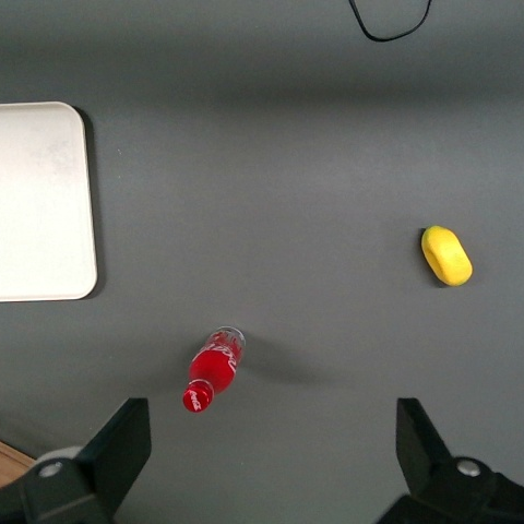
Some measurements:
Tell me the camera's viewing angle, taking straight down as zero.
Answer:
about 7°
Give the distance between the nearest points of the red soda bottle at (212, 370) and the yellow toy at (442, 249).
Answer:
about 27cm
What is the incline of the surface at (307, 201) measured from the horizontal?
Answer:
about 0°
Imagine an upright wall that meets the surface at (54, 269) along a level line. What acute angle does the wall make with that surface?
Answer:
about 89°
